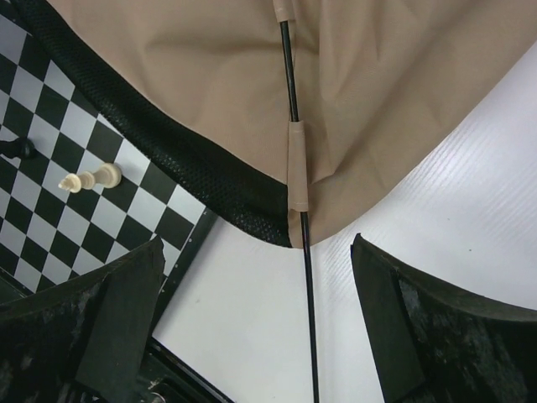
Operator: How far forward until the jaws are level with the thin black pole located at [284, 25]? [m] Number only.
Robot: 0.165
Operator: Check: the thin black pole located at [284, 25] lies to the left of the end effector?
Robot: Nope
